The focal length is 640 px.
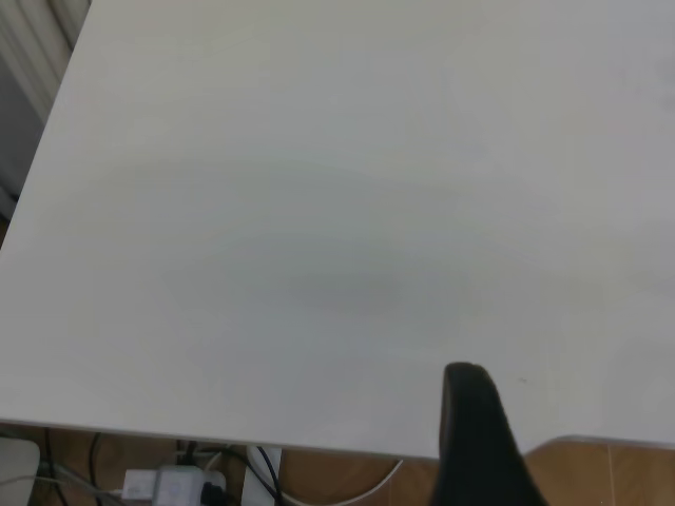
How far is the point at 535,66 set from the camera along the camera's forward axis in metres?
0.613

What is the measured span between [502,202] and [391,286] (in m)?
0.123

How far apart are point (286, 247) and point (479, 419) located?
43.3 centimetres

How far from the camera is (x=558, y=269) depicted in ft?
1.696

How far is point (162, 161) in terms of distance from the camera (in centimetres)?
56.6

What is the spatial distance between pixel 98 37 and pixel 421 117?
32.4cm

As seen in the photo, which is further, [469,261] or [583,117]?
[583,117]

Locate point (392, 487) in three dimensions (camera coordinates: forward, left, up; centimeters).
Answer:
(143.4, -10.6, -50.2)

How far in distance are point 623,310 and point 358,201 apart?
0.226 m

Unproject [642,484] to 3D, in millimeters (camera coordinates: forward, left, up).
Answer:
(1394, -637, -479)

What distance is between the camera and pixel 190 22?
642 millimetres

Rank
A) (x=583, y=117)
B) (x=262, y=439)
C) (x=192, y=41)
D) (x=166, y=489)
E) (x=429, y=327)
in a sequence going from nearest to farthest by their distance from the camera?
1. (x=262, y=439)
2. (x=429, y=327)
3. (x=583, y=117)
4. (x=192, y=41)
5. (x=166, y=489)

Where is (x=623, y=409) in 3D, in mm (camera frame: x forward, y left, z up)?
(466, -199, -107)

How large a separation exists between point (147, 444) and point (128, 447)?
4.4 centimetres

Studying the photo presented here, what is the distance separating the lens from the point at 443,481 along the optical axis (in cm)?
8.6

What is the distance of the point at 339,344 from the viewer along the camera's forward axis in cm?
49.0

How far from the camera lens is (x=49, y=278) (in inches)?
20.31

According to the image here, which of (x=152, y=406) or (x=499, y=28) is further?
(x=499, y=28)

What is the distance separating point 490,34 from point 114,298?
426mm

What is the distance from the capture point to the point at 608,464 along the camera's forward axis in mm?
1413

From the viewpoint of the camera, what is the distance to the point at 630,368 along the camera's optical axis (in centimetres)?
48.0

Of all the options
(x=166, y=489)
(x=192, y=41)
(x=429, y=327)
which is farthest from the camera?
(x=166, y=489)

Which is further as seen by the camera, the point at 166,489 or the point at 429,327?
the point at 166,489
